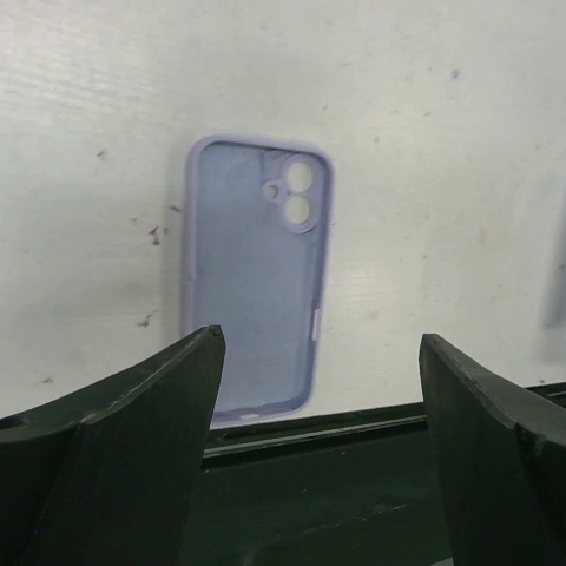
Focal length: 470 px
How wide is the case seen at (257, 284), so I know how far to open the claw? In millimeters, please. No need to be exact. Digits only.
80
What would the case seen at (257, 284) measure tip to tip? In millimeters, please. No need to be exact. Digits only.
154
